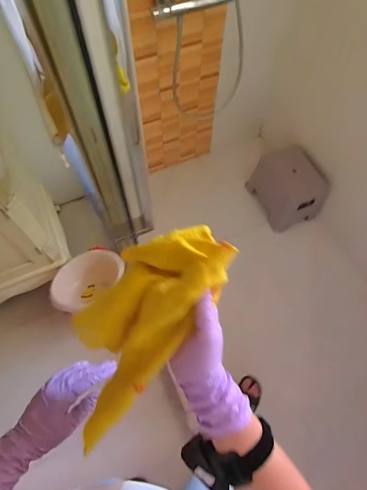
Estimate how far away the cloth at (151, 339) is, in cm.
36.0
